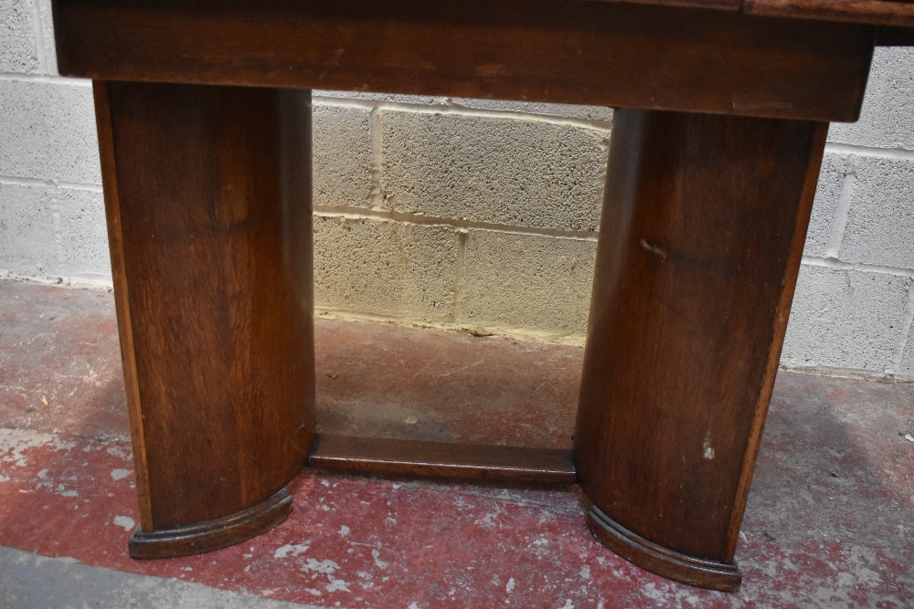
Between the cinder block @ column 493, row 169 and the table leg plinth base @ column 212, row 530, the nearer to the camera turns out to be the table leg plinth base.
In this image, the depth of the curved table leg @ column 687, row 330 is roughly 4.9ft.
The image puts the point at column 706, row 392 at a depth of 5.0ft.
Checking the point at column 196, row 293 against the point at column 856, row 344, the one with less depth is the point at column 196, row 293.
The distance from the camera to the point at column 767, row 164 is 4.7ft.
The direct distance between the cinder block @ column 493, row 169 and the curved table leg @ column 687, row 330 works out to 2.5ft.
